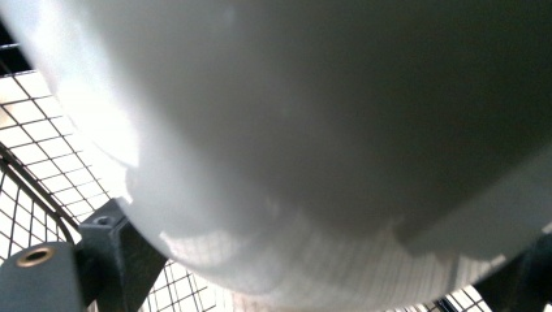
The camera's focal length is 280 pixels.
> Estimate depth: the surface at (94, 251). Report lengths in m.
0.063 metres
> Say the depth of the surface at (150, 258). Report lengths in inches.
3.0 inches
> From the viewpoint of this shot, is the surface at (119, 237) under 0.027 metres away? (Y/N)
N
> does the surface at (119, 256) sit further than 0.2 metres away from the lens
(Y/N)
N
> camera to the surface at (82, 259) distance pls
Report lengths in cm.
6.4 centimetres
